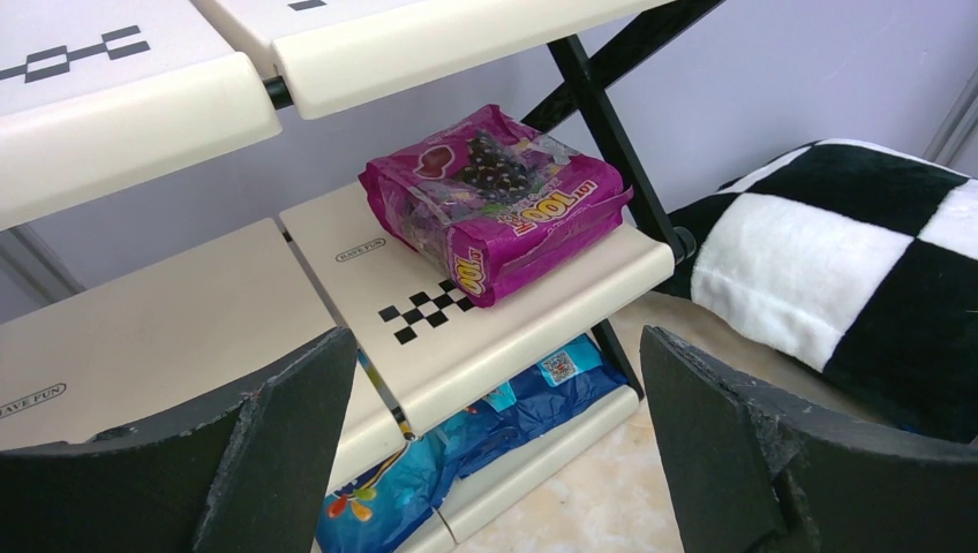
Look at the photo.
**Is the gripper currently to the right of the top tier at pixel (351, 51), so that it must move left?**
yes

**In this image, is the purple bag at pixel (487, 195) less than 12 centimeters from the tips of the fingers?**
no

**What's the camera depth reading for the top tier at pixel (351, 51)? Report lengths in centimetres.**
15.8 centimeters

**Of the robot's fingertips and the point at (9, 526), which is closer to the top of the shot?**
the robot's fingertips

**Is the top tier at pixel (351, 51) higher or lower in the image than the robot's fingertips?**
higher

